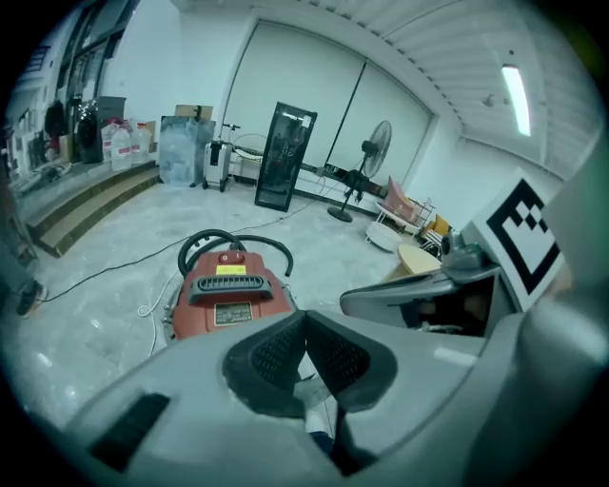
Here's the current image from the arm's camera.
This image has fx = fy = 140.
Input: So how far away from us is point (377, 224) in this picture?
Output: 1.78 meters.
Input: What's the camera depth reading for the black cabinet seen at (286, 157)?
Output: 1.31 meters.
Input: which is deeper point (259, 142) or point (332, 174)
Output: Point (332, 174).
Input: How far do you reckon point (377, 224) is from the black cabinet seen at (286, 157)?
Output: 1.39 meters.
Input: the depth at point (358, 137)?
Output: 2.12 meters.
